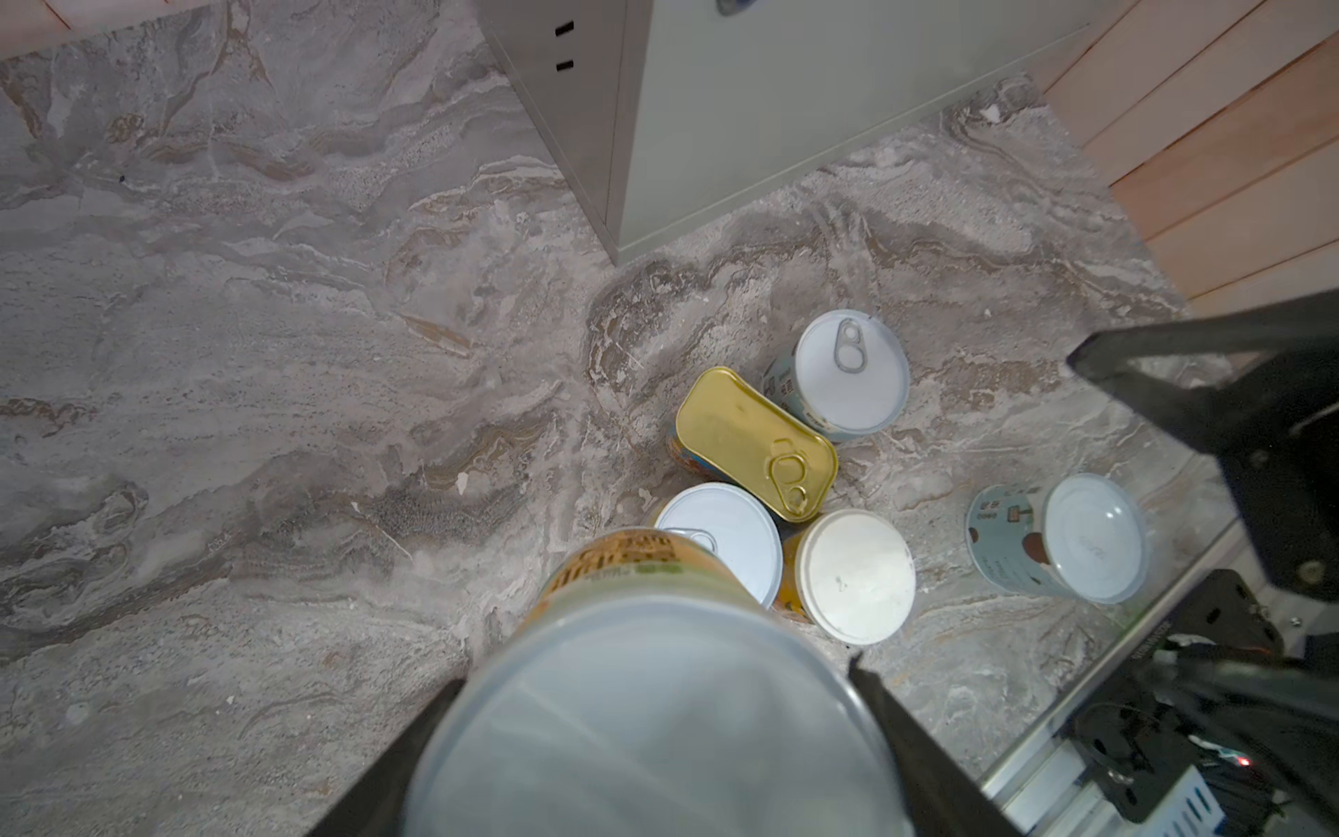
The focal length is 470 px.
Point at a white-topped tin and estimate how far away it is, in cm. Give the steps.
Pixel: (855, 576)
Edge pixels: (784, 565), (915, 587)
Apparent span = √((915 − 784)² + (587 − 565)²) = 133 px
True span ≈ 7.0 cm
Depth = focal length × true span ÷ apparent span = 470 × 7.0 ÷ 133 = 24.7 cm
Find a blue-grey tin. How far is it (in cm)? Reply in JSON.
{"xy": [1050, 536], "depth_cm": 28.9}
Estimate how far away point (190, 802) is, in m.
0.246
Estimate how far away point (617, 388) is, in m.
0.326
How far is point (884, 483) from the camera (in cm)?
34.5
